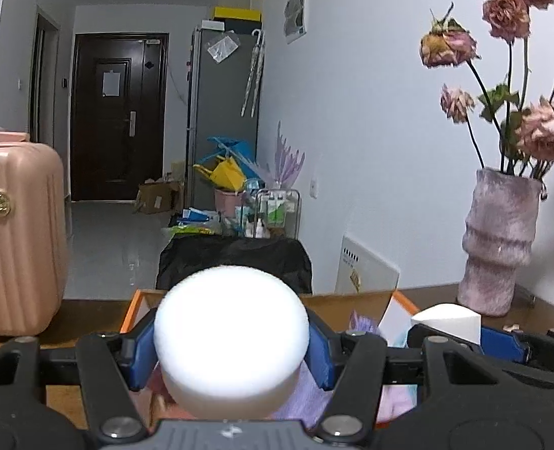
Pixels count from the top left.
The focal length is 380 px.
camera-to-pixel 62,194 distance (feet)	1.5
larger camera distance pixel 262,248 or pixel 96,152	pixel 96,152
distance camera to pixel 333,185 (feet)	5.7
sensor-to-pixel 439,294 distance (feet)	2.2
